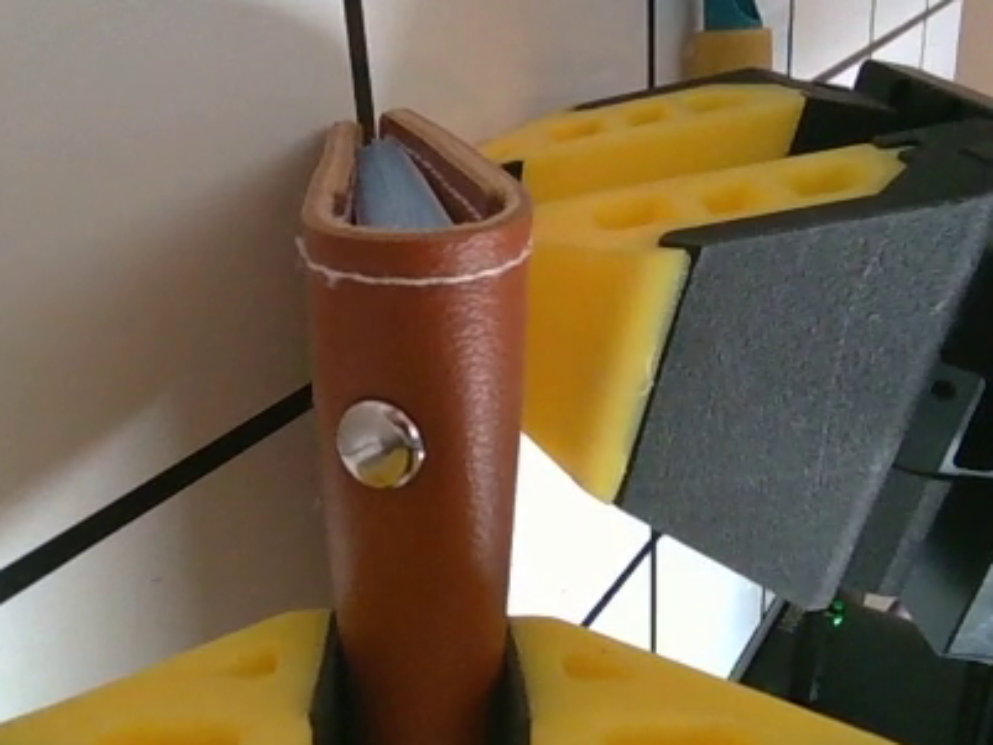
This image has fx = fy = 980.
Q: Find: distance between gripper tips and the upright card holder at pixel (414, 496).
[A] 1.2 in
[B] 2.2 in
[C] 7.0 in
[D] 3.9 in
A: A
